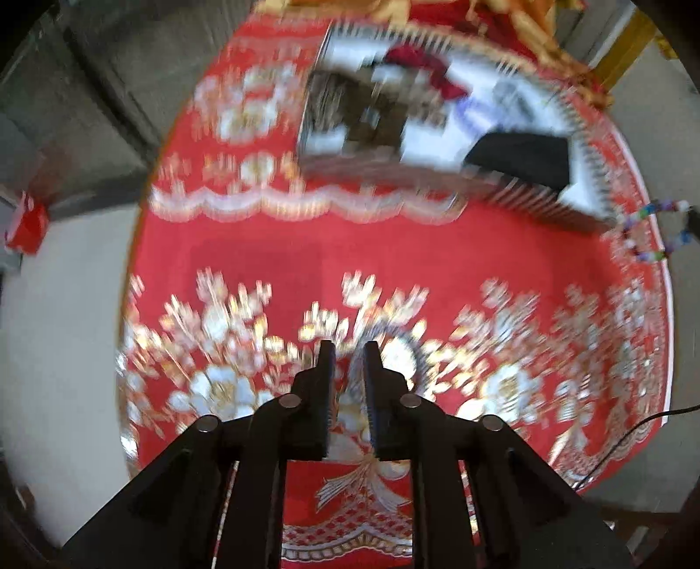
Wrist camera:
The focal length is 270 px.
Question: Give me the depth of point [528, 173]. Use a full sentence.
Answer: The camera sees point [528, 173] at a depth of 6.0 in.

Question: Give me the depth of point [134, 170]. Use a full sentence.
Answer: The camera sees point [134, 170] at a depth of 37.2 in.

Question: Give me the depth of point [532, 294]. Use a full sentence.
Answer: The camera sees point [532, 294] at a depth of 7.3 in.

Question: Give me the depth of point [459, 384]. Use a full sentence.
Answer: The camera sees point [459, 384] at a depth of 6.6 in.

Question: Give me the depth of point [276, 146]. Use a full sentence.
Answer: The camera sees point [276, 146] at a depth of 7.9 in.

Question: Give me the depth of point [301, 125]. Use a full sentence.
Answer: The camera sees point [301, 125] at a depth of 6.3 in.

